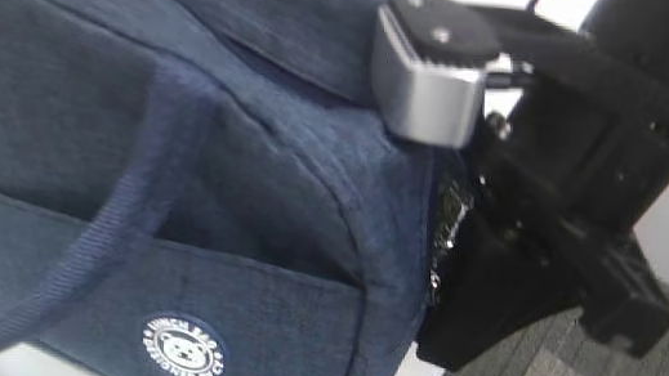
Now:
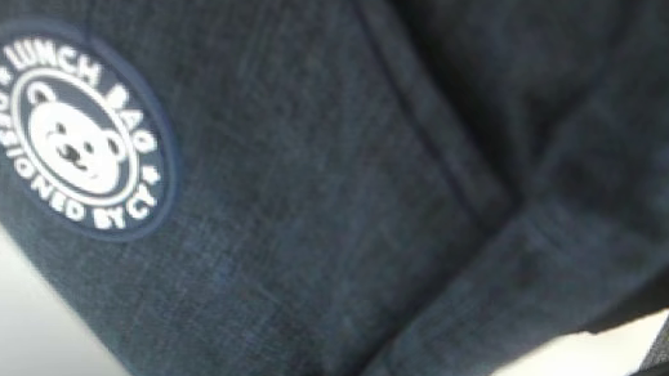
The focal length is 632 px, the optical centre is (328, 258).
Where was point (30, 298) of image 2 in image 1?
[42, 371]
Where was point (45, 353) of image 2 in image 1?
out of view
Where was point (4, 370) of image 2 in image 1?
out of view
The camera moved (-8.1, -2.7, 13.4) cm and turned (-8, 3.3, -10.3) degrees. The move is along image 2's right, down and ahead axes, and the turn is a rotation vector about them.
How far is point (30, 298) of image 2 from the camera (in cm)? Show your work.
In image 1: (42, 371)
Lens distortion: small
With the camera's turn undone = (42, 371) rotated by (8, -3.3, 10.3) degrees = (-8, 227)
Shift in y = 227 - 298 = -71 px
Pixels from centre = 227 - 258 = -31 px
Depth = (focal length * move down - pixels from centre * move ahead) / shift = (632 * (-2.7) - (-31) * 13.4) / (-71) = (-1706.4 - (-415.4)) / (-71) = -1291 / (-71) = 18.2 cm
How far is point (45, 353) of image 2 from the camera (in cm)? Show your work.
In image 1: out of view, so can't triangulate
Depth ≈ 17.3 cm
